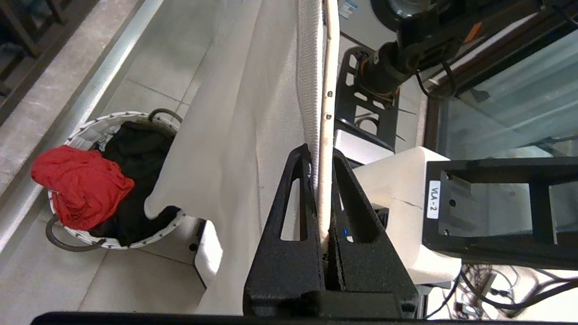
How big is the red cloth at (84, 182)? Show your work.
True span ≈ 22.0 cm
Edge pixels: (60, 146), (108, 217)
Span in pixels = √((108 − 60)² + (217 − 146)²) = 86 px
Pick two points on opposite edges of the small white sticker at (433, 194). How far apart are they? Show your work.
True span ≈ 3.9 cm
Edge pixels: (432, 218), (435, 180)
Span in pixels = √((435 − 432)² + (218 − 180)²) = 38 px
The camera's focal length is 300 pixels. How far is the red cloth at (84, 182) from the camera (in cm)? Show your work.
Distance from the camera = focal length × true span / span in pixels = 300 × 22.0 / 86 = 76.7 cm
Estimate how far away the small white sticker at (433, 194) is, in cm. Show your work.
Distance from the camera = focal length × true span / span in pixels = 300 × 3.9 / 38 = 30.8 cm
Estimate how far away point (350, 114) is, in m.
0.60
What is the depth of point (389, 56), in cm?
56.9
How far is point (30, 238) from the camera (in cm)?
93.4
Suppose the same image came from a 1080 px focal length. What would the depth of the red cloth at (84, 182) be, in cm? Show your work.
Distance from the camera = focal length × true span / span in pixels = 1080 × 22.0 / 86 = 276.3 cm
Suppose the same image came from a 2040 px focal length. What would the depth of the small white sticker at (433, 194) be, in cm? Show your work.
Distance from the camera = focal length × true span / span in pixels = 2040 × 3.9 / 38 = 209.4 cm
